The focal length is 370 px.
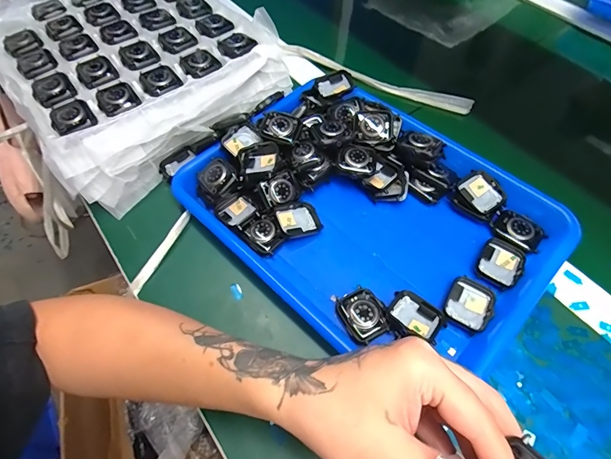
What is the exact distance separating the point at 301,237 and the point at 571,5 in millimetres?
598

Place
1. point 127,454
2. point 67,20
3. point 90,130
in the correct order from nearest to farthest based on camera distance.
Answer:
point 90,130
point 67,20
point 127,454

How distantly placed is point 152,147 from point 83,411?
77.7cm

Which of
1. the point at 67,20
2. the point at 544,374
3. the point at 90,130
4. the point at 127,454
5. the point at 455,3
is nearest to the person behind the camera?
the point at 544,374

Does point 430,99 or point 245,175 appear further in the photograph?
point 430,99

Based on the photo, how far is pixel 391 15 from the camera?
852mm

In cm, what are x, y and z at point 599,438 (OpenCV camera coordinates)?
(21.7, 15.4, 27.3)

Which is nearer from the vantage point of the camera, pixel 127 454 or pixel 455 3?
pixel 455 3

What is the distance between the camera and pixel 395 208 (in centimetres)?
38.3

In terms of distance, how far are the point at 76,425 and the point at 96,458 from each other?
0.288 ft

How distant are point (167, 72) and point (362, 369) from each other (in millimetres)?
374

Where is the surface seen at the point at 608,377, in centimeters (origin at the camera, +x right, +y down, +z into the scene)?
(24.2, 11.8, 29.5)

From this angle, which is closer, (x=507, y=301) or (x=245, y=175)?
(x=507, y=301)

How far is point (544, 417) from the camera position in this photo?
28.4cm

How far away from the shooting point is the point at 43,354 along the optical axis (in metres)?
0.276

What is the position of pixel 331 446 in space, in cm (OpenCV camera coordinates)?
(1.4, 11.2, 19.2)

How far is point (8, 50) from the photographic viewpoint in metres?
0.440

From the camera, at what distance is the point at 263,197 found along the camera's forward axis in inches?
14.56

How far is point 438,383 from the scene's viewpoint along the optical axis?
0.183 m

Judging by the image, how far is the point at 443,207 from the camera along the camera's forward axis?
0.381 meters

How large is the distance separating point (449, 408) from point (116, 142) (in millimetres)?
359

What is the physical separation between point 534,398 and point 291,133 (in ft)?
1.056

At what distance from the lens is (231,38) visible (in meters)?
0.430
